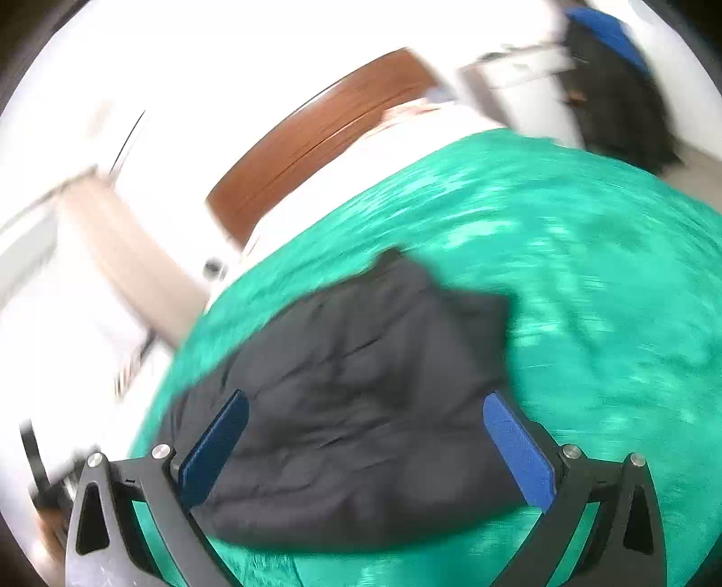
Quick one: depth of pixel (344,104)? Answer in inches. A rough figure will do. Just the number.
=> 57
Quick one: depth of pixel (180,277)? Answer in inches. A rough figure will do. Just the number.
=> 88
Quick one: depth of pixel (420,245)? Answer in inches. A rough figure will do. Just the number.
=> 16
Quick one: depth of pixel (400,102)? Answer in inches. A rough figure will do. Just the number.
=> 56
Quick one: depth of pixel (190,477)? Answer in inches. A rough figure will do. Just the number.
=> 2
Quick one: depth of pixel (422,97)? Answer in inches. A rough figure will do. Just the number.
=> 54
